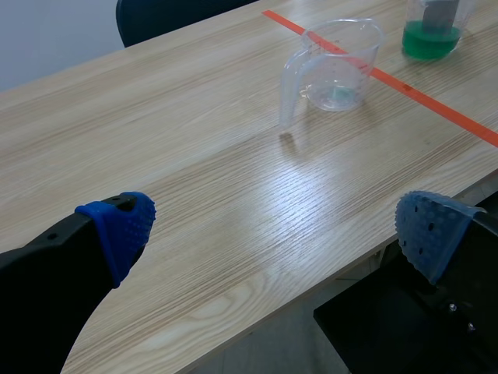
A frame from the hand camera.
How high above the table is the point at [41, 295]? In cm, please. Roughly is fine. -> around 20 centimetres
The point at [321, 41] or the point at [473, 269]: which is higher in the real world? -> the point at [473, 269]
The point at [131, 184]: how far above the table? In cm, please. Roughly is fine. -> around 0 centimetres
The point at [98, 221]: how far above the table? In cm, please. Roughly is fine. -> around 20 centimetres
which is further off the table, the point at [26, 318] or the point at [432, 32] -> the point at [26, 318]
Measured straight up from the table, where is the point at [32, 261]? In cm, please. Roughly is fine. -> around 21 centimetres
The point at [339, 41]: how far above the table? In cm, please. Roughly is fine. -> around 6 centimetres
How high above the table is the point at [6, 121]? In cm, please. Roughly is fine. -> around 0 centimetres
